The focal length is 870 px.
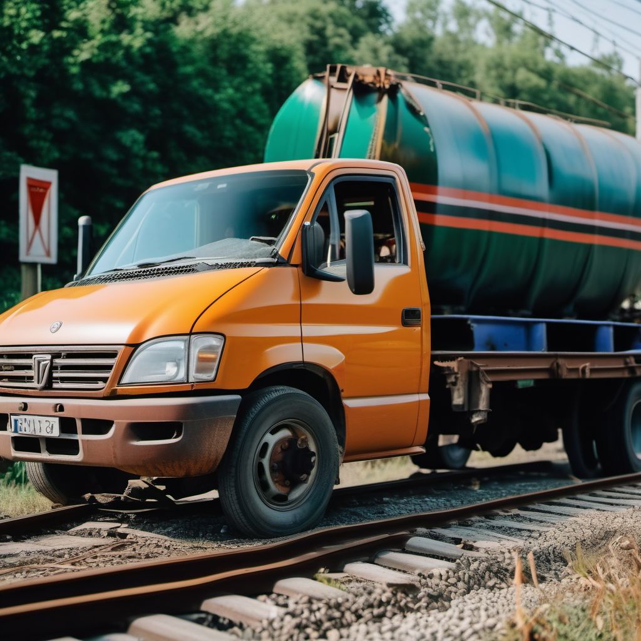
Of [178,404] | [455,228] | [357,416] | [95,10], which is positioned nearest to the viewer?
[178,404]

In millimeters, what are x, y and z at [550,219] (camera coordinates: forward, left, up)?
(8500, -2250, 989)

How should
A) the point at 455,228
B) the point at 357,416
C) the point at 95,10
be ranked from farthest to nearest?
the point at 95,10 > the point at 455,228 > the point at 357,416

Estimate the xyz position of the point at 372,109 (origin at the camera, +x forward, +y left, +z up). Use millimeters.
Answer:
(7477, -444, 1812)

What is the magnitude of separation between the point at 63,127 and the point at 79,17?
9.37 ft

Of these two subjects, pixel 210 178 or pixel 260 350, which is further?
pixel 210 178

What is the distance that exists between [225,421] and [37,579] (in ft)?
4.62

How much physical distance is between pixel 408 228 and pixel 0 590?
3.88 m

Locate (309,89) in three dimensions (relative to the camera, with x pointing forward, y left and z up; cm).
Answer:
(814, 10, 216)

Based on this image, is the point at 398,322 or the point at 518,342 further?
the point at 518,342

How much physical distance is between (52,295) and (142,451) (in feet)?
5.34

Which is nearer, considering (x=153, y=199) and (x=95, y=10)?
(x=153, y=199)

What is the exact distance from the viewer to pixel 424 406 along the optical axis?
6449 millimetres

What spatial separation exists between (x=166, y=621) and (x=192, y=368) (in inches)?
63.3

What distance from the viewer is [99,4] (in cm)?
2142

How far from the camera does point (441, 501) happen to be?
759 centimetres

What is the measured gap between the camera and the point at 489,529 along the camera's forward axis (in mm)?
5883

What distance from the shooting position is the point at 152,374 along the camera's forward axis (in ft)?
16.2

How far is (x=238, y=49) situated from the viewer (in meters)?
27.0

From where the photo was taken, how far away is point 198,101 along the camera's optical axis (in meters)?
24.1

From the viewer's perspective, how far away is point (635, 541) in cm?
555

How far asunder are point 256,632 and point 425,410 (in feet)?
10.2

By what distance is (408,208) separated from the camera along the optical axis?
21.6 feet
